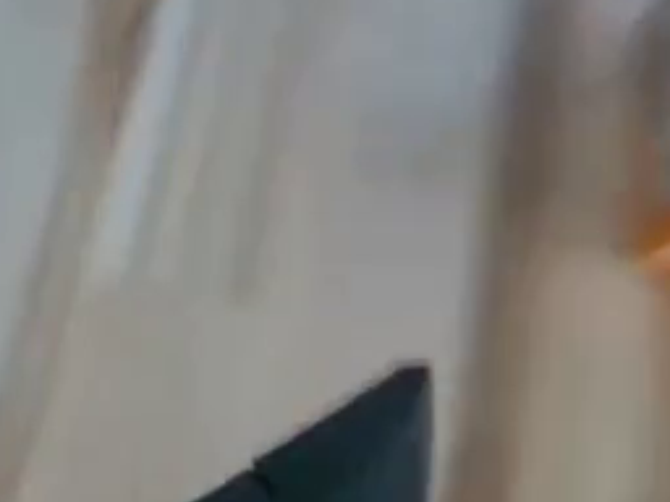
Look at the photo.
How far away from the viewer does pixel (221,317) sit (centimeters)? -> Its depth is about 20.7 centimeters.
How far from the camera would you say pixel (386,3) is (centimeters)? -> 22.9 centimeters or so.
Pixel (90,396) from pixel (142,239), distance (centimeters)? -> Around 3.7 centimeters, point to point.
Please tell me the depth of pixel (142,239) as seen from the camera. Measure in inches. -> Roughly 8.4 inches.
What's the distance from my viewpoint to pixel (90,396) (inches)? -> Roughly 8.0 inches.
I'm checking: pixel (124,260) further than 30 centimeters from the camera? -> no
